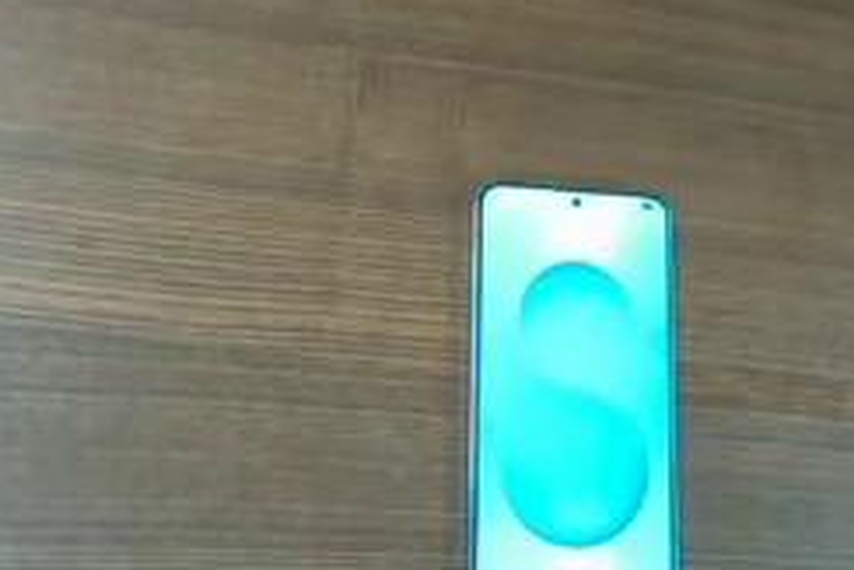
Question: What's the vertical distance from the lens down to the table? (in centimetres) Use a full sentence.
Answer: The lens's height over the table is 36.4cm.

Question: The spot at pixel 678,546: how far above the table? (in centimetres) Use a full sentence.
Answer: Relative to the table, the height of the spot at pixel 678,546 is 0.0cm.

